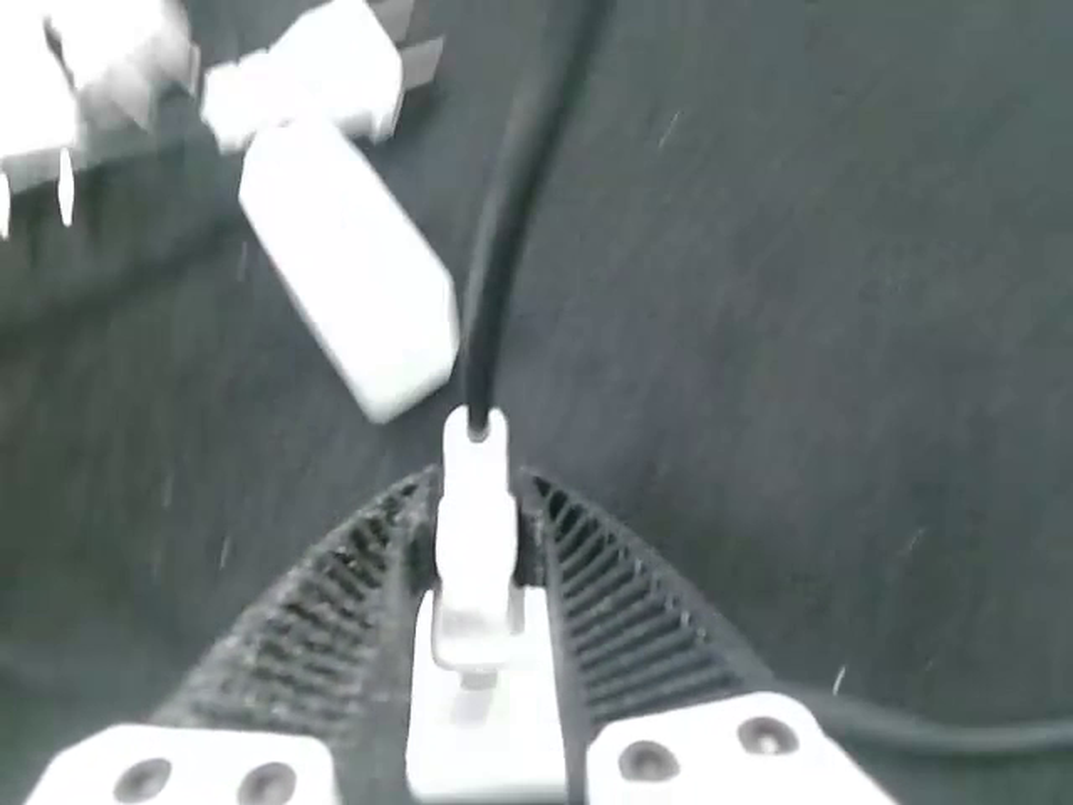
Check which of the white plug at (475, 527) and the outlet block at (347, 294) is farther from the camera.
The outlet block.
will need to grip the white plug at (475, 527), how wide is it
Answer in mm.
13 millimetres.
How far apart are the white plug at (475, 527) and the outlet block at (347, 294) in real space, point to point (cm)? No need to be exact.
5 centimetres.
